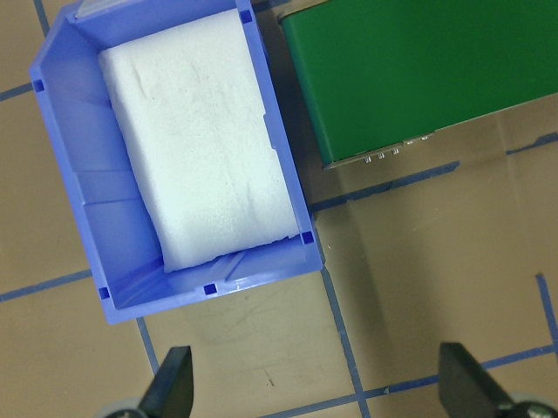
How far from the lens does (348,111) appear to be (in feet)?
1.289

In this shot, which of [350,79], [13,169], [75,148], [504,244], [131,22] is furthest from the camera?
[13,169]

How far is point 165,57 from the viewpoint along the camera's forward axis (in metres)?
0.441

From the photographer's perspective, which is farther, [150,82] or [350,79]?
[150,82]

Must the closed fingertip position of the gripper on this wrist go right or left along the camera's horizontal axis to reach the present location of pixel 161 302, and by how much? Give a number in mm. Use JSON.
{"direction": "left", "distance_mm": 117}

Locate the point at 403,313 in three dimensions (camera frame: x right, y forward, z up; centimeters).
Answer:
(14.4, 47.9, -12.3)

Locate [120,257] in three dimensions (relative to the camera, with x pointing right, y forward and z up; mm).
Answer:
(-155, 389, -45)

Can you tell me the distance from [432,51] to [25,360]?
60.2 cm

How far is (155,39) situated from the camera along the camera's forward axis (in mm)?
441

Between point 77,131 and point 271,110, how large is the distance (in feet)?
0.614

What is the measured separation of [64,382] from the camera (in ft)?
1.701

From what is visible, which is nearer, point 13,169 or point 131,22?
point 131,22

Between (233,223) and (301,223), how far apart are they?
0.427 feet

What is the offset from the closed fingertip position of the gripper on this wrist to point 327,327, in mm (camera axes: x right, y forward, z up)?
(43, 327, -84)

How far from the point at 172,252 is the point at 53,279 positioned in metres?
0.175

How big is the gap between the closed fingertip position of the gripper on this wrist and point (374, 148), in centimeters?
27.3

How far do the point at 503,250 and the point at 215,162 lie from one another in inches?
13.52

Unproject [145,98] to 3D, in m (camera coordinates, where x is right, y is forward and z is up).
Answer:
(-0.150, 0.446, 0.123)

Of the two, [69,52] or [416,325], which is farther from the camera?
[416,325]

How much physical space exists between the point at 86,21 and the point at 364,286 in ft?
1.367

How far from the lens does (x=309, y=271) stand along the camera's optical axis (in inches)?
13.33

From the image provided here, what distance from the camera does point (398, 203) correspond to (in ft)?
1.536

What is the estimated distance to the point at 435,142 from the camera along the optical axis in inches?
18.08

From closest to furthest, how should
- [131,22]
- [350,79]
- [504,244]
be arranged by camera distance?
[350,79], [131,22], [504,244]

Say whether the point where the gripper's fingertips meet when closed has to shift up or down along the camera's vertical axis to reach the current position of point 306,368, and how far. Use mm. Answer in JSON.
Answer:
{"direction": "down", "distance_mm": 136}

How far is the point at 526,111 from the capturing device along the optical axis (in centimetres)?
45.0

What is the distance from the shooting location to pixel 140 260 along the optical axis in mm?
423
